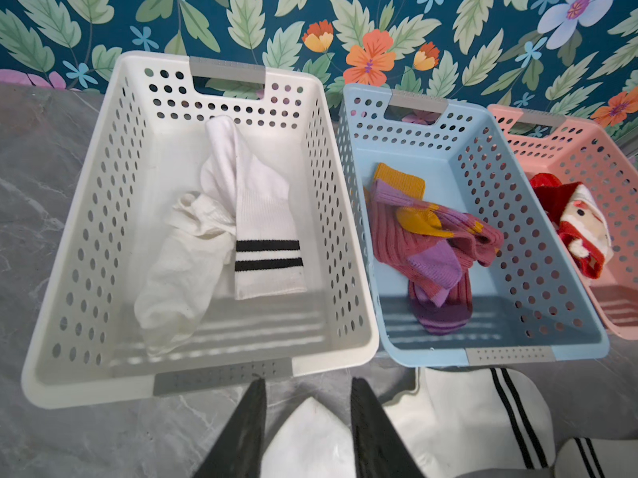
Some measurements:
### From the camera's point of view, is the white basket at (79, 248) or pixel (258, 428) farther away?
white basket at (79, 248)

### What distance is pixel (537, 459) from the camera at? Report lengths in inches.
10.2

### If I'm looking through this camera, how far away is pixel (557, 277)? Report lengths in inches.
10.8

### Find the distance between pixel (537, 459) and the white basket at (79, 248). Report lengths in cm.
42.7

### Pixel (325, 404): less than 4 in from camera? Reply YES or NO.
NO

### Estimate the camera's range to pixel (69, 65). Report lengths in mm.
328

